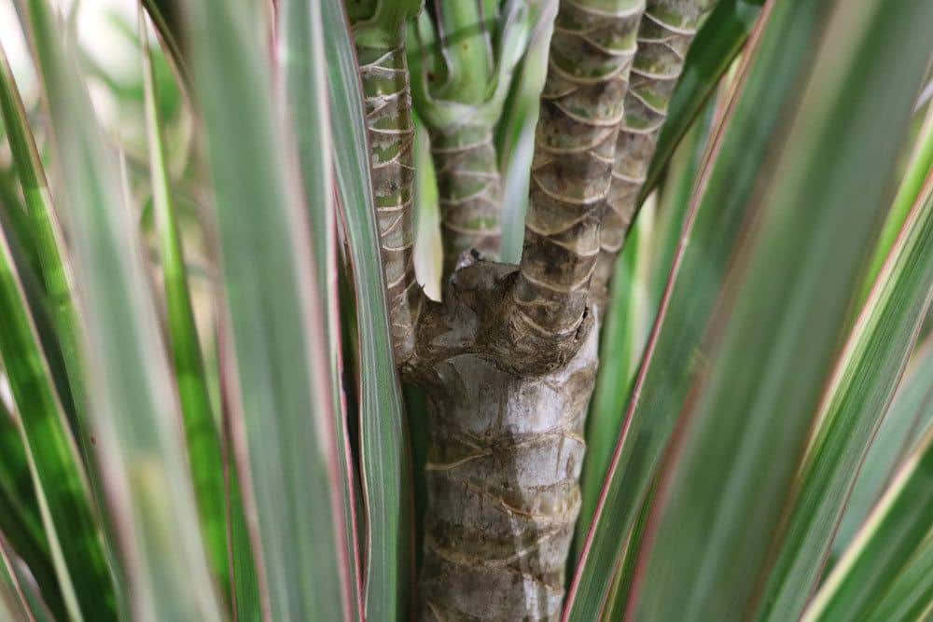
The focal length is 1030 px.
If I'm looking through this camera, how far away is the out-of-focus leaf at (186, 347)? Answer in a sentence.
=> The camera sees the out-of-focus leaf at (186, 347) at a depth of 32.0 centimeters.
